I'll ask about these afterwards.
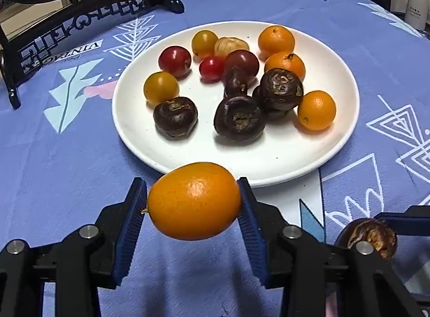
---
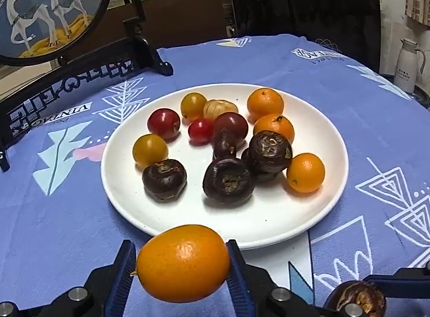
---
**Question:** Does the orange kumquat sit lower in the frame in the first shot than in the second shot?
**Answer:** no

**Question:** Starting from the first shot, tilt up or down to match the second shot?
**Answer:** up

